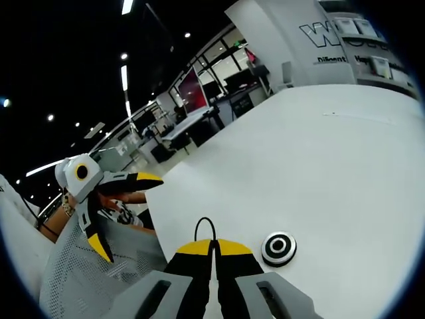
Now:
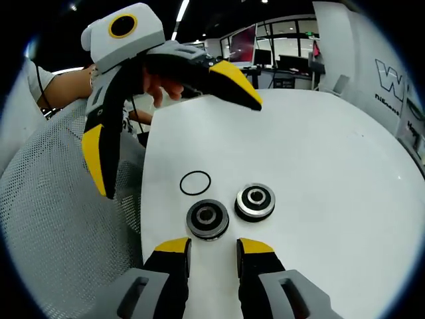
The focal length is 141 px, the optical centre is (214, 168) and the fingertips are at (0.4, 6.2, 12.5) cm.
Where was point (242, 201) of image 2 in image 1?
[268, 254]
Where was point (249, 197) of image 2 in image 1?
[272, 248]
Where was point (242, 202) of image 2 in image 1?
[268, 255]
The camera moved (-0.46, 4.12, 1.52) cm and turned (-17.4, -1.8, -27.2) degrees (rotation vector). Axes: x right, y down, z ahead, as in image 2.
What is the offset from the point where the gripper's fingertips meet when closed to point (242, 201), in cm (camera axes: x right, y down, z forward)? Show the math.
Match in image 1: (268, 254)
Lens distortion: too large to triangulate
Depth ≈ 14.1 cm
Right of the camera ≈ 3.0 cm
Down from the camera ≈ 3.4 cm
Offset = (right, down, depth) - fingertips = (3.0, 3.4, 14.1) - (0.4, 6.2, 12.5) = (2.6, -2.8, 1.6) cm
If I closed now, would that point be between the fingertips? no
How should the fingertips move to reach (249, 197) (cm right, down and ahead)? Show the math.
Match in image 1: (272, 248)
Lens distortion: too large to triangulate
Depth ≈ 13.9 cm
Right of the camera ≈ 3.6 cm
Down from the camera ≈ 3.0 cm
Offset = (right, down, depth) - fingertips = (3.6, 3.0, 13.9) - (0.4, 6.2, 12.5) = (3.2, -3.2, 1.4) cm
If I closed now, would that point be between the fingertips? no
